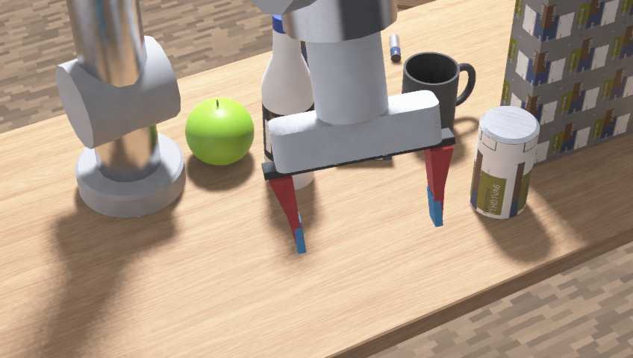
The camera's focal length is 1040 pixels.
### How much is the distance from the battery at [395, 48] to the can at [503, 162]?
In the real scene, the battery at [395, 48] and the can at [503, 162] are separated by 0.351 meters, point to point.

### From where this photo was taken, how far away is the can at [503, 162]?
Seen from the camera, the can at [503, 162] lies at a depth of 1.145 meters.

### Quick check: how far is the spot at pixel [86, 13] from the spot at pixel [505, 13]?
Taking depth into account, the spot at pixel [86, 13] and the spot at pixel [505, 13] are 0.704 meters apart.

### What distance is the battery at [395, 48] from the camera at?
The scene depth at the battery at [395, 48] is 1.441 meters.

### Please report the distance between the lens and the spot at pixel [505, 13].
The spot at pixel [505, 13] appears at a camera distance of 1.532 meters.

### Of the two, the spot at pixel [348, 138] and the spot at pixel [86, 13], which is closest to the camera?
Between the spot at pixel [86, 13] and the spot at pixel [348, 138], the nearer to the camera turns out to be the spot at pixel [348, 138].

